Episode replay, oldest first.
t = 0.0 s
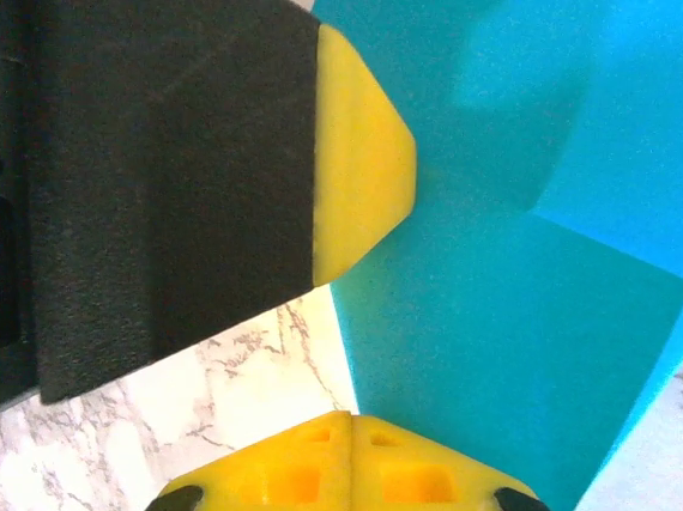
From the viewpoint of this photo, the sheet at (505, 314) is 8.7 cm away.
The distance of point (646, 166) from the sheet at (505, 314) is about 3.4 cm.
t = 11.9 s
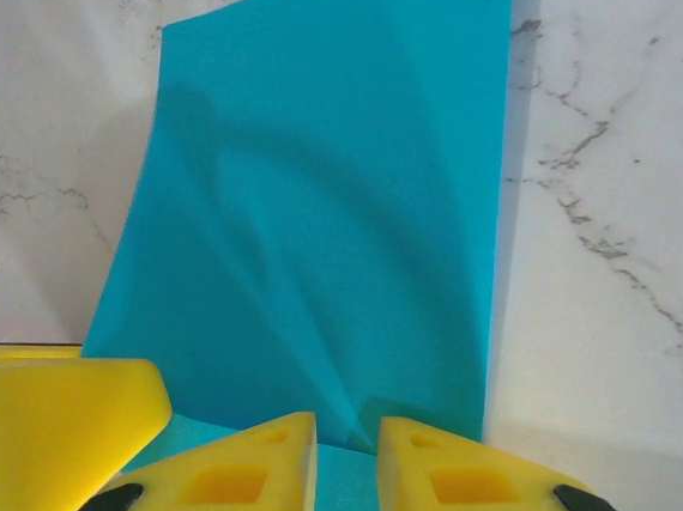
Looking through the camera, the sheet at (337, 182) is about 10.0 cm away.
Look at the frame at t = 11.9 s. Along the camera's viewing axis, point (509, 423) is 8.2 cm out.
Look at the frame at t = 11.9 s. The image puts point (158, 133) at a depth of 13.1 cm.
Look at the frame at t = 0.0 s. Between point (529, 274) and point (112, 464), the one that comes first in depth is point (529, 274).
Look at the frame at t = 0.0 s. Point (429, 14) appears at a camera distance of 9.4 cm.
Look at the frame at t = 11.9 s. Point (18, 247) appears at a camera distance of 17.5 cm.
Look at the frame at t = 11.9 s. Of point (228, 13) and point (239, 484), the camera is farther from point (228, 13).
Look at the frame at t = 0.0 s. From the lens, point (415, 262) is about 9.6 cm away.
